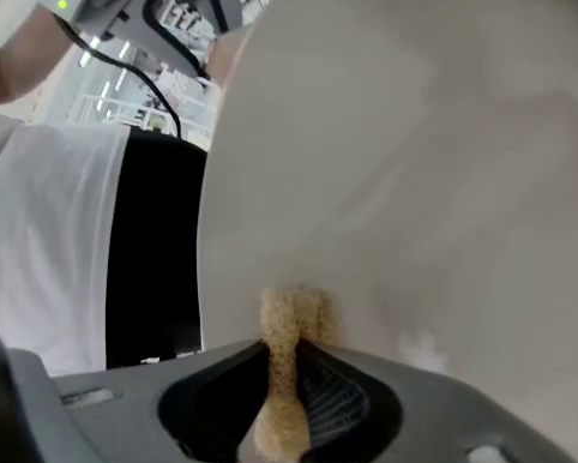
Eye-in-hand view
Let me know the depth of the tan sponge at column 293, row 317.
=> ~4.0 inches.
Camera-to-surface at column 309, row 304 range?
=> ~4.3 inches.
Who's closer to the camera, the surface at column 247, row 349 or the surface at column 399, row 396?
=> The surface at column 399, row 396.
The surface at column 276, row 396 — depth?
=> ~3.3 inches.
How far apart, point to point, are the tan sponge at column 293, row 317 and the surface at column 318, row 379?
=> ~1.5 inches.
